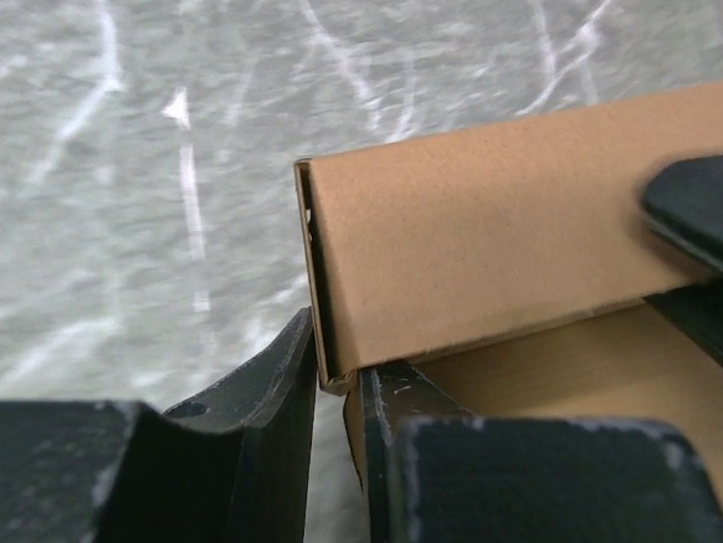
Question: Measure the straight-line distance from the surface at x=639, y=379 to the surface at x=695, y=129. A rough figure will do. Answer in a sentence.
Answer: Between the surface at x=639, y=379 and the surface at x=695, y=129, the distance is 13 cm.

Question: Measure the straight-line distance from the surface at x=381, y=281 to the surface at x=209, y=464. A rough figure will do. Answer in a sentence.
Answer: Between the surface at x=381, y=281 and the surface at x=209, y=464, the distance is 6 cm.

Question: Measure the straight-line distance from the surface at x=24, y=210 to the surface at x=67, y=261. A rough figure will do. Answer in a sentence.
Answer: Between the surface at x=24, y=210 and the surface at x=67, y=261, the distance is 3 cm.

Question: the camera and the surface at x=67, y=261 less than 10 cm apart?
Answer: No

